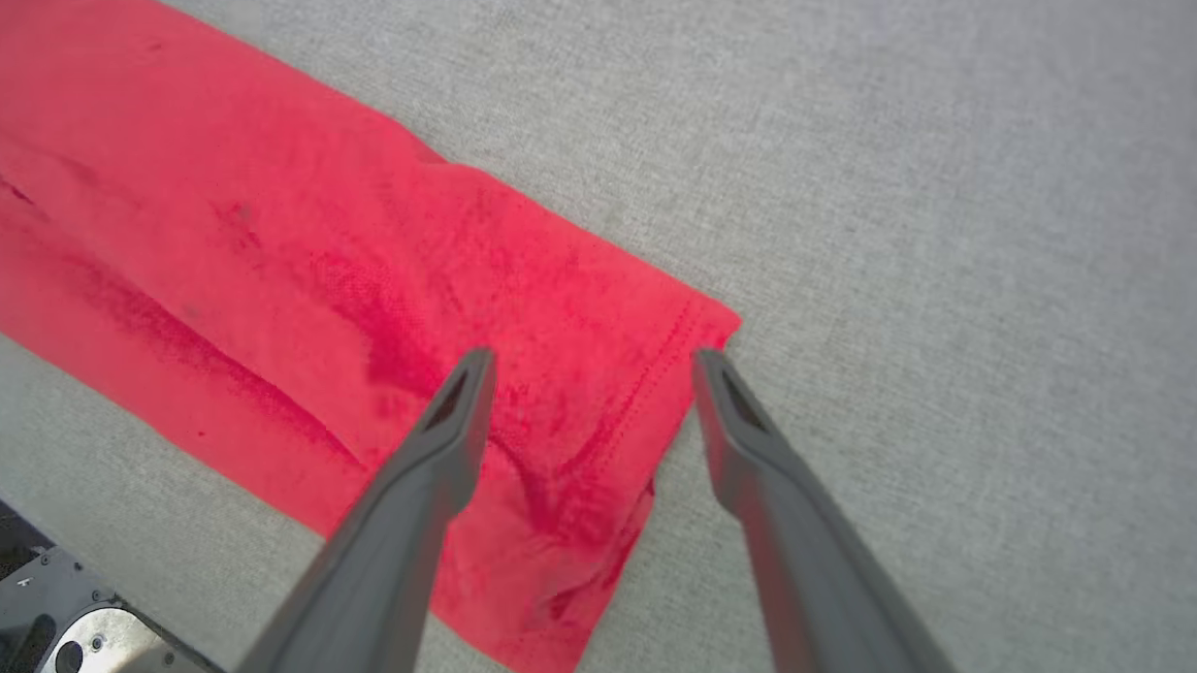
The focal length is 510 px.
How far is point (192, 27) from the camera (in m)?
0.196
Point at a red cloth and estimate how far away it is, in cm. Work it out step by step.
Pixel: (206, 232)
Opposite edges: (181, 446), (370, 110)
Size in pixels = sqrt((370 - 181)^2 + (446 - 110)^2) = 386 px
Real size: about 13.4 cm
Distance = focal length * real size / size in pixels = 510 * 13.4 / 386 = 17.7 cm
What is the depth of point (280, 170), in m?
0.177
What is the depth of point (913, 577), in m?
0.151
